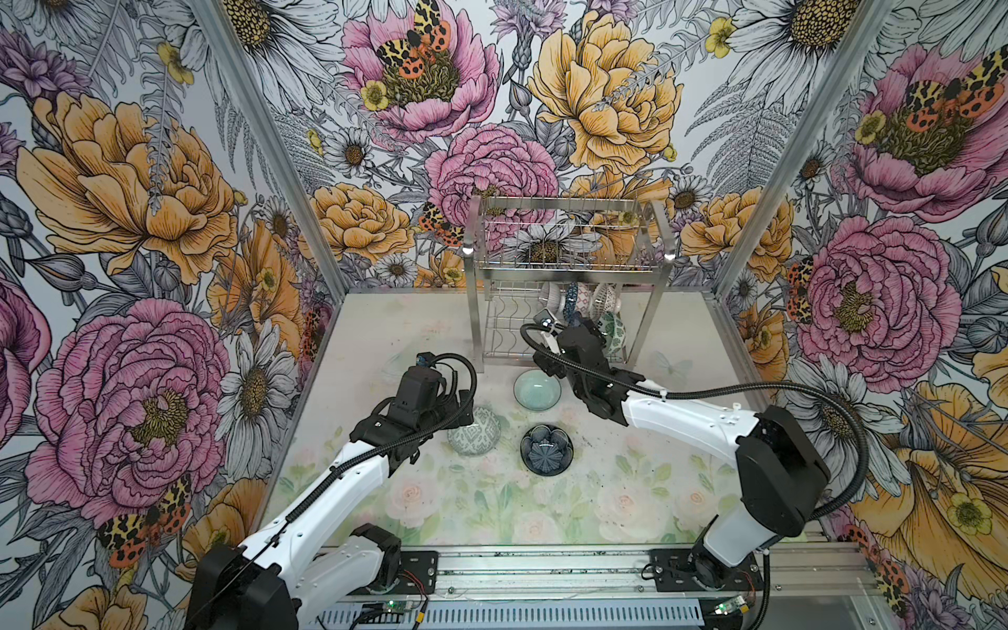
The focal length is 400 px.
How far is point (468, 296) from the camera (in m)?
0.837
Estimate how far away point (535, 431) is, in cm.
88.4
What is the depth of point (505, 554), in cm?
78.4
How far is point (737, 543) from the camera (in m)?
0.591
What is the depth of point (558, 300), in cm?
107.7
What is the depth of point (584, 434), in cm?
93.2
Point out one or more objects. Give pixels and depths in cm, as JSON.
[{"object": "blue geometric pattern bowl", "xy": [572, 292], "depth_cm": 114.4}, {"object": "dark navy flower bowl", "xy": [546, 449], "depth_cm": 89.8}, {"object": "aluminium front rail", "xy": [464, 571], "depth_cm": 76.5}]
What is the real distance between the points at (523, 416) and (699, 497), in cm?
41.6
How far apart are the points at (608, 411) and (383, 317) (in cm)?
75.7
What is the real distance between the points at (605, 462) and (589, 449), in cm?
4.4
